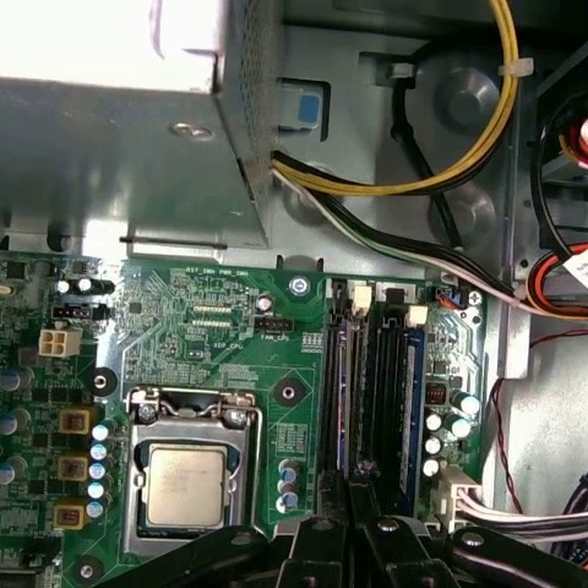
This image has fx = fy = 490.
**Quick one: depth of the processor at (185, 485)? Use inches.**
7 in.

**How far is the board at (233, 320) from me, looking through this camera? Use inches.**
Close to 8 in.

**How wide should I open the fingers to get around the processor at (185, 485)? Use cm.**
Roughly 3 cm.

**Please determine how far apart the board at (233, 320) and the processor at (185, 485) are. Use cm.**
Just about 7 cm.

